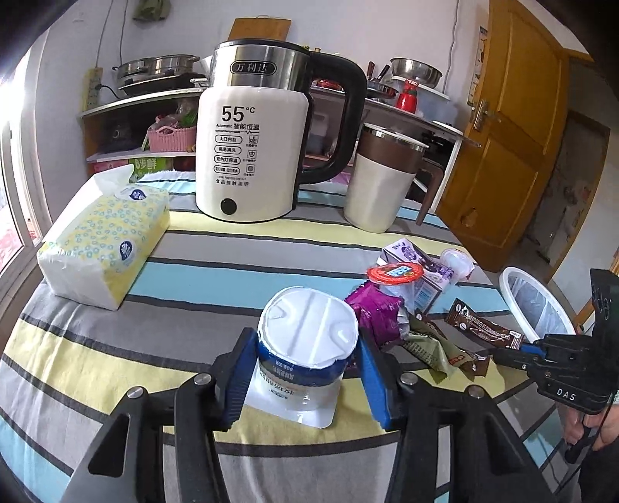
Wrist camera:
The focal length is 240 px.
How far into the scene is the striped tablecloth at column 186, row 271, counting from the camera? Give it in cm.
19.6 centimetres or so.
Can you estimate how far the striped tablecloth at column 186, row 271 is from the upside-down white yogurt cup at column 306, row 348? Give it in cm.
Roughly 15.2 centimetres.
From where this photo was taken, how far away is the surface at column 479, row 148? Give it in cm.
Estimated at 84.4 centimetres.
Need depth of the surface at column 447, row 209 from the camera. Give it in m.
It's roughly 1.090 metres from the lens.
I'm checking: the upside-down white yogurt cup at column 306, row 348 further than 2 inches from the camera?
yes
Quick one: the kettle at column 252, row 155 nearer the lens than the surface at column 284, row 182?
yes
